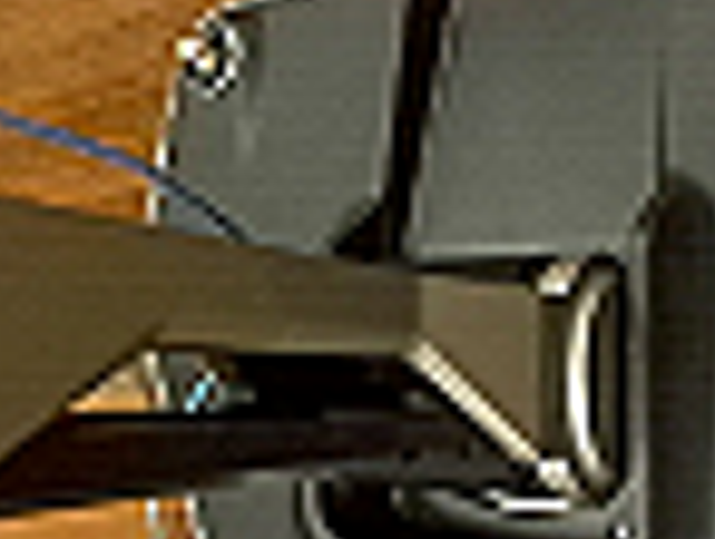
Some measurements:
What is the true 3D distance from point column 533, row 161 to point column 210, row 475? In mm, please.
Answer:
Approx. 342 mm
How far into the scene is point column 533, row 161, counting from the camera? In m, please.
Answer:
Approx. 0.553 m
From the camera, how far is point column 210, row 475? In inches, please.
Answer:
Approx. 10.9 in
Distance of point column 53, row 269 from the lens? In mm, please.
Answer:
Approx. 223 mm
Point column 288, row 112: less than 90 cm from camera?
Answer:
Yes
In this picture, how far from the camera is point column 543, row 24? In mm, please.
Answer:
Approx. 587 mm
